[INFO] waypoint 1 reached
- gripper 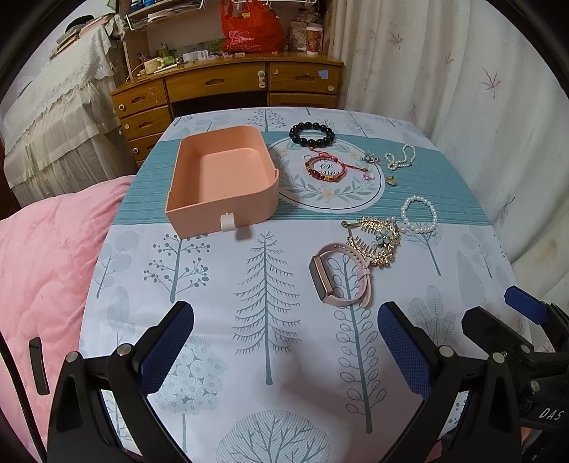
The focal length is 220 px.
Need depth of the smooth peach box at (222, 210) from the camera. 22.9 centimetres
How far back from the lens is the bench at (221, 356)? 17.6 centimetres
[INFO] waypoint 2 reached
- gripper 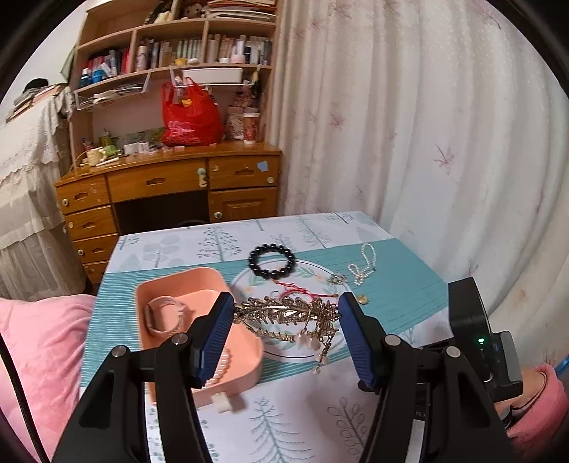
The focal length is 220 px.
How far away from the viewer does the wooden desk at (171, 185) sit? 86.4 centimetres
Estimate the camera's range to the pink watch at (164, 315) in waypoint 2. 26.9 centimetres
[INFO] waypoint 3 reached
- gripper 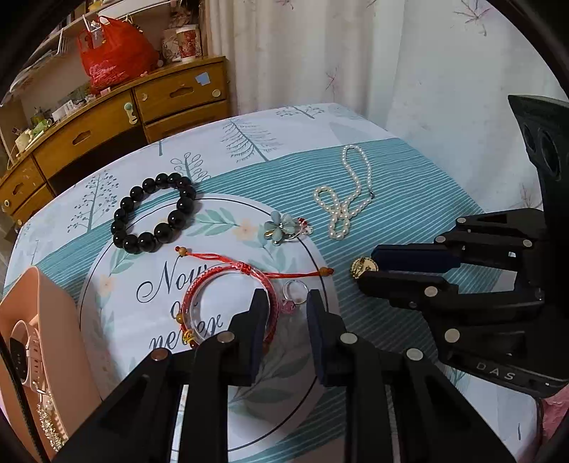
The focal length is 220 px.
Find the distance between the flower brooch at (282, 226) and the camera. 16.1 centimetres
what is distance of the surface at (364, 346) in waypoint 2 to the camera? 7.6 centimetres
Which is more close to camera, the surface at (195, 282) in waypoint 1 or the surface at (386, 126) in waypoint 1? The surface at (195, 282) in waypoint 1
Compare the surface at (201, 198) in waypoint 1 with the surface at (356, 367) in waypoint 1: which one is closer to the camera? The surface at (356, 367) in waypoint 1
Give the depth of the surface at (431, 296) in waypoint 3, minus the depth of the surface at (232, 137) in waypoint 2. -109.9 centimetres
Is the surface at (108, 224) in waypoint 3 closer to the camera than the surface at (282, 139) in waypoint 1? Yes
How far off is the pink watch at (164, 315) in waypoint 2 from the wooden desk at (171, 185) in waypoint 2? 76.7 centimetres
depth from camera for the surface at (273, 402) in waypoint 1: 15.4 centimetres
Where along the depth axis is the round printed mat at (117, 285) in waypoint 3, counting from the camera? 13.0 centimetres
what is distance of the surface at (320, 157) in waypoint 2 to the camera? 70.8 centimetres
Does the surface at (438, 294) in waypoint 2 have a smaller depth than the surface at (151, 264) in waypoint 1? No
